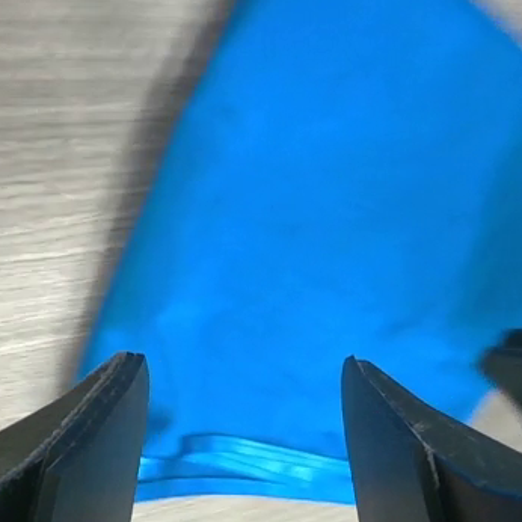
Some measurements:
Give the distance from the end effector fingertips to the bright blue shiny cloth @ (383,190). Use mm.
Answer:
137
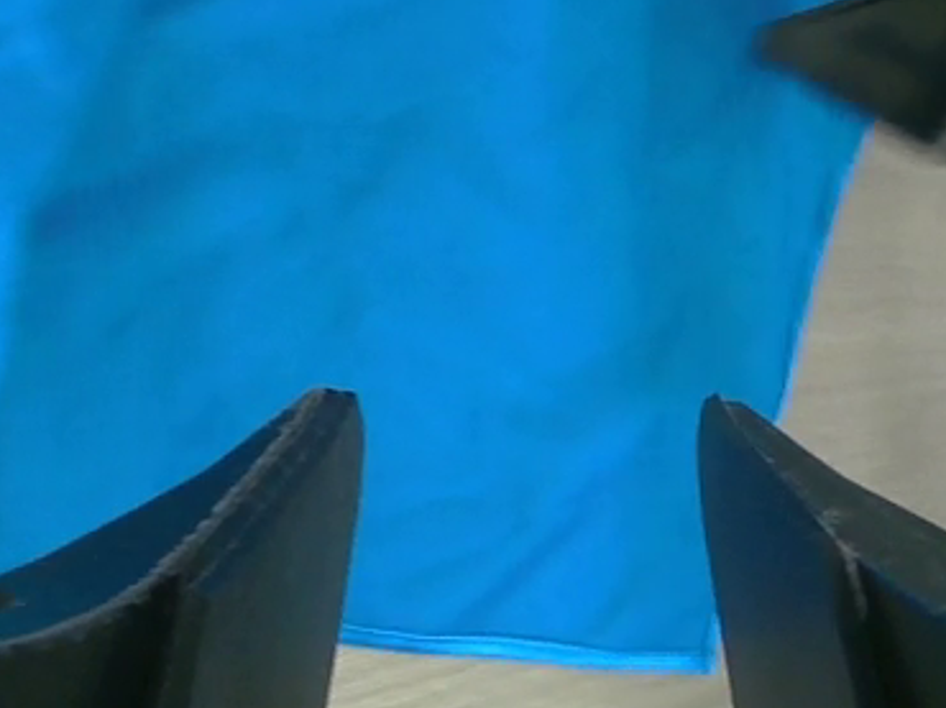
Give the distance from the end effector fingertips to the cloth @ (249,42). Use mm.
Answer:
183
